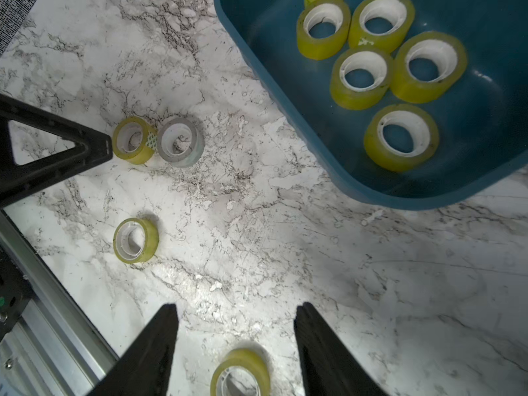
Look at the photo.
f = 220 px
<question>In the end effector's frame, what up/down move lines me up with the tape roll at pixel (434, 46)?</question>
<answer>up: 10.8 centimetres</answer>
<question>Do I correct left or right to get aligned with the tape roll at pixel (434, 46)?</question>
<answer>right</answer>
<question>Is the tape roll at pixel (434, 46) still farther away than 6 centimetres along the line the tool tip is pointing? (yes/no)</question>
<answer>yes</answer>
